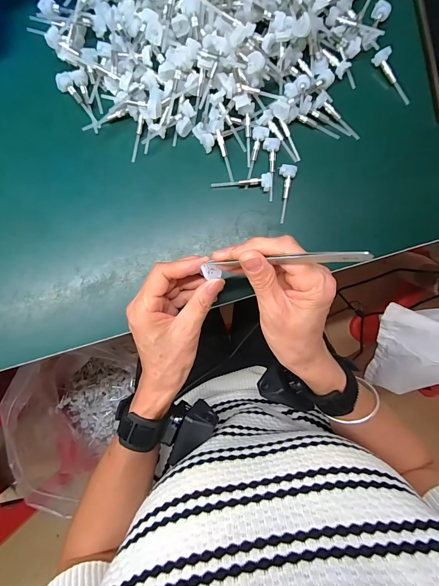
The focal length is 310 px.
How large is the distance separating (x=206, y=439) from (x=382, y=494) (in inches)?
6.10

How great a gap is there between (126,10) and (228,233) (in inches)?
10.13

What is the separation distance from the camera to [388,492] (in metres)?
0.225

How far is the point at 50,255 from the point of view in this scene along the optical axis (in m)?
0.342

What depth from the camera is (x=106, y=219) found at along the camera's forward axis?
1.128ft

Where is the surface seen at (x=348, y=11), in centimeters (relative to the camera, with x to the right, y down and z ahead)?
(14.4, -31.6, 34.4)

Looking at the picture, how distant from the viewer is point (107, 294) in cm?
34.0

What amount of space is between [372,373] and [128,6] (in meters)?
0.712

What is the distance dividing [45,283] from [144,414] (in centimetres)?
18.3

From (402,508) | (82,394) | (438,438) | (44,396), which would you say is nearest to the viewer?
(402,508)

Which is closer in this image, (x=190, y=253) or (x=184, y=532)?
(x=184, y=532)

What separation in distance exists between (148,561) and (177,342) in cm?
15.3

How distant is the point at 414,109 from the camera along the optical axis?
360 mm

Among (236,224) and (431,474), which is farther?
(431,474)

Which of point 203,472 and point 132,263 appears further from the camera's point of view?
point 132,263

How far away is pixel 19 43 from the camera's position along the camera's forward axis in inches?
13.72

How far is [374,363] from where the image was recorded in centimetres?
64.2

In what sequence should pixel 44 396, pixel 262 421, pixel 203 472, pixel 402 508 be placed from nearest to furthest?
pixel 402 508 → pixel 203 472 → pixel 262 421 → pixel 44 396

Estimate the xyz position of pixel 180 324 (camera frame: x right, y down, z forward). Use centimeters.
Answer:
(-3.4, 2.7, 26.8)

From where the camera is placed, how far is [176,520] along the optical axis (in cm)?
23.0

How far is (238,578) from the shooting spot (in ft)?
0.628

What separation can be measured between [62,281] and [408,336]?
0.554 m

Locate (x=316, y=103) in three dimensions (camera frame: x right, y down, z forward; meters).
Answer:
(0.109, -0.212, 0.343)
